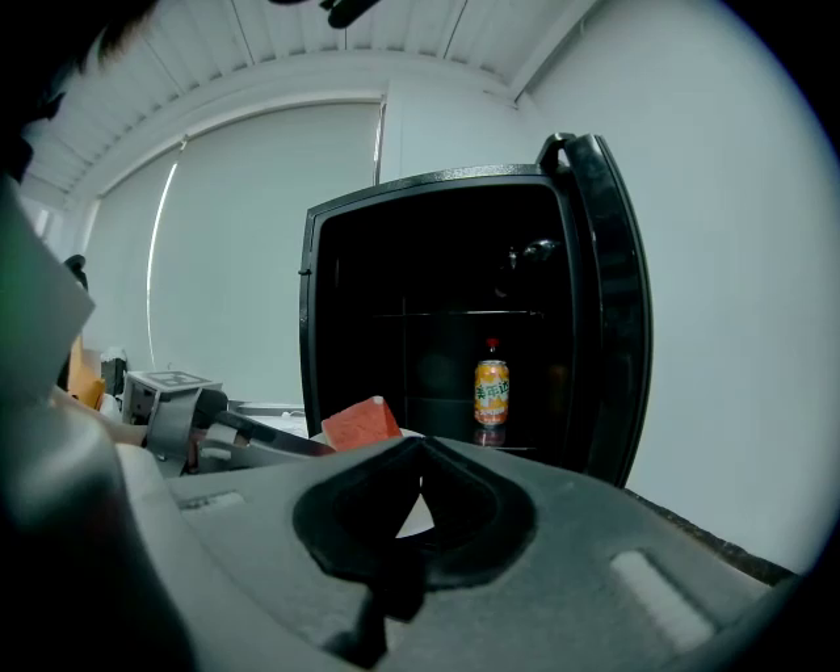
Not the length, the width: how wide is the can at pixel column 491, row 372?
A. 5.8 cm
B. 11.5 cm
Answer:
A
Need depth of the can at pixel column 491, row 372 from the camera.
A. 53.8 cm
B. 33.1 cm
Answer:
B
